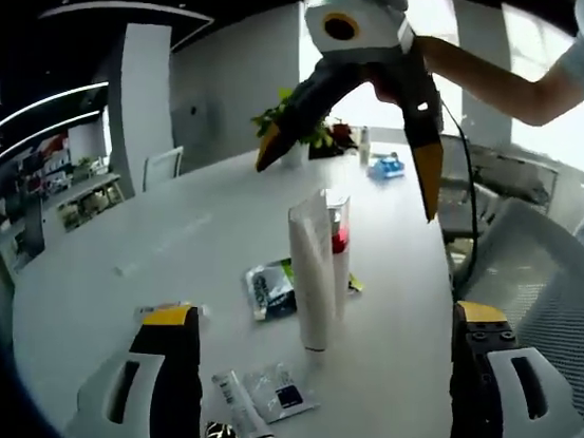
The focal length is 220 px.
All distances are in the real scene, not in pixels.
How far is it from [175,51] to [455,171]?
3.91 m

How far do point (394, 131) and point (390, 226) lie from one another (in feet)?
5.75

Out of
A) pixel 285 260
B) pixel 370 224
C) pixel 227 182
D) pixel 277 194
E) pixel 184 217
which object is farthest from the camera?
pixel 227 182

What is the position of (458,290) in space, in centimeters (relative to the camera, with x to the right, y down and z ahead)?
(24.5, 11.2, 25.4)

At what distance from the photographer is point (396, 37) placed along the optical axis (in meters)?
0.10

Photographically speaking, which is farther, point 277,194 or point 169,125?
point 169,125

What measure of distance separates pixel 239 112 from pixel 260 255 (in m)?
2.51

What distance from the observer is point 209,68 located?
2.31 metres

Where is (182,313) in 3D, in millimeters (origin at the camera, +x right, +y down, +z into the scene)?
(-54, 46, 92)

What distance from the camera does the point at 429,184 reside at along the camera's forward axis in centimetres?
11.6

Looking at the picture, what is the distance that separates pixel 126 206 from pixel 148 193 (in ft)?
0.46

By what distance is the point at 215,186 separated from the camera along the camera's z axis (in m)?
0.83

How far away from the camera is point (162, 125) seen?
2.22m

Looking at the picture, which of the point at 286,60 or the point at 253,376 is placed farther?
the point at 286,60

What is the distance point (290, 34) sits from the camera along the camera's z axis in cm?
184.9

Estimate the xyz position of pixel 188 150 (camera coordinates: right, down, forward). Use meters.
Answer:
(-1.539, -0.977, 2.923)

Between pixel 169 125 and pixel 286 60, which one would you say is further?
pixel 169 125

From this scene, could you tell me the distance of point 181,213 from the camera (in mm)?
618

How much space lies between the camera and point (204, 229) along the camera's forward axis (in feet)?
1.69

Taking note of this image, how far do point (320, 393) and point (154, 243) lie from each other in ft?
1.57

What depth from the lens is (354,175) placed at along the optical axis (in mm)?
831

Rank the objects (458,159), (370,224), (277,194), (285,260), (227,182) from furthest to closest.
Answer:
(458,159) → (227,182) → (277,194) → (370,224) → (285,260)

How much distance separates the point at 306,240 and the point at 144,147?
274.0 cm
